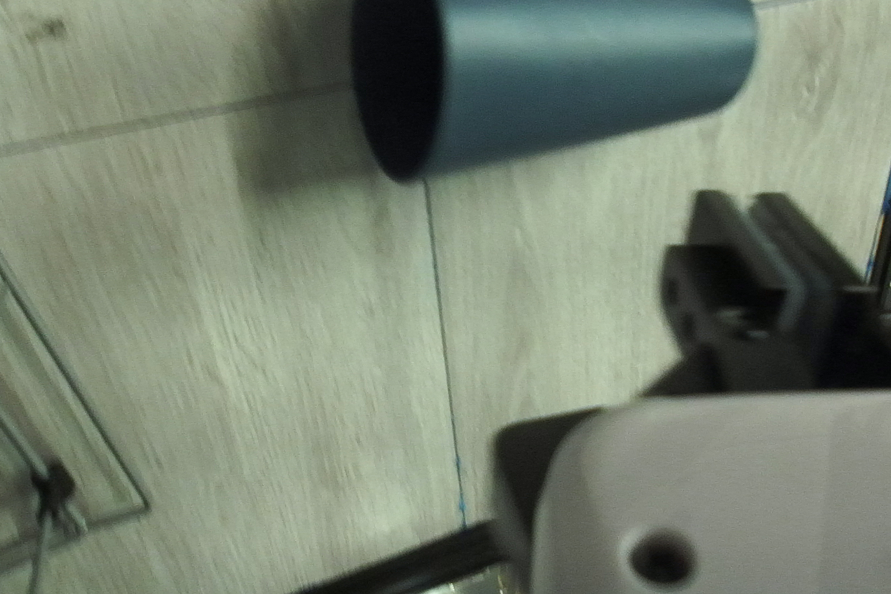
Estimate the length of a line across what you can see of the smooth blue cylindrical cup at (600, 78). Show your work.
True size ≈ 15.7 cm
Opposite edges: (351, 48), (735, 95)
Size in the image = √((735 - 351)² + (95 - 48)²) = 387 px
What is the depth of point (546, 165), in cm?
34.3
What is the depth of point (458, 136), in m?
0.22
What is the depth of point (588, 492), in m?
0.07
